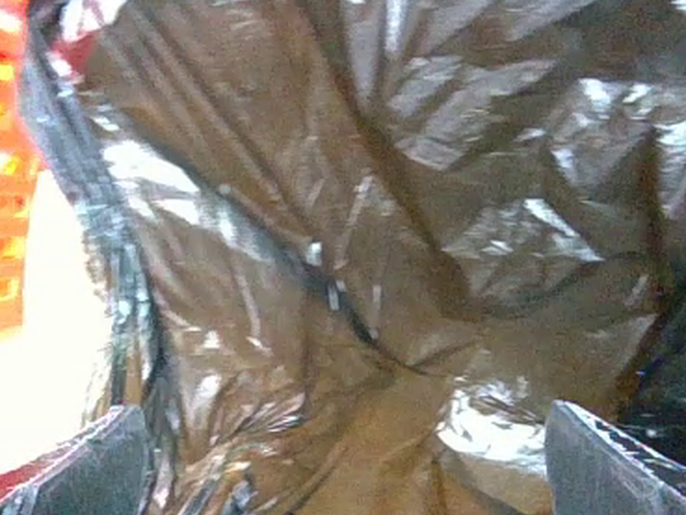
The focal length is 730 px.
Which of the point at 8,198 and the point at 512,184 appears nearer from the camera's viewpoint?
the point at 512,184

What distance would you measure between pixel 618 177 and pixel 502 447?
0.13 meters

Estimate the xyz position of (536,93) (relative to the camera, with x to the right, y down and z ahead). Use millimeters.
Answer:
(47, -39, 180)

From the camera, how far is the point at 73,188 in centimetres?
16.5

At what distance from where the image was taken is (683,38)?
0.538ft

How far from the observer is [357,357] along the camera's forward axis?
0.863 ft

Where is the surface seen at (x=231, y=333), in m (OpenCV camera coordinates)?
(-0.030, 0.021, 0.194)

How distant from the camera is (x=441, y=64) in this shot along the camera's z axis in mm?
176

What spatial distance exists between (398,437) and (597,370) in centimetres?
8.0

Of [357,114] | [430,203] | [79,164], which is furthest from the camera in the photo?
[430,203]

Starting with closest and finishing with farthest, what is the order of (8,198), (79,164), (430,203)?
(79,164) → (430,203) → (8,198)

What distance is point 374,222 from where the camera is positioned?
23.2 centimetres

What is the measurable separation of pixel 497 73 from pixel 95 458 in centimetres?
12.3

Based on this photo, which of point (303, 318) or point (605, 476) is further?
point (303, 318)

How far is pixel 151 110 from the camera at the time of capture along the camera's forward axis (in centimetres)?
18.2

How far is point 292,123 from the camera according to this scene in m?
0.20

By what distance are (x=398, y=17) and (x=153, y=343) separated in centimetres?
9.6

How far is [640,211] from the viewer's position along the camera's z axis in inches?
8.06

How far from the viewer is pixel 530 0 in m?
0.16

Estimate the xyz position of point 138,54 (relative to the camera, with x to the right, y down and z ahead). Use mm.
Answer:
(-48, -47, 177)

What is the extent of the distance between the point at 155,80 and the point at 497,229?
10.6 cm

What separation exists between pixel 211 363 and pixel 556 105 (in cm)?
11.0

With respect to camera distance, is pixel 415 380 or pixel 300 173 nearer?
pixel 300 173
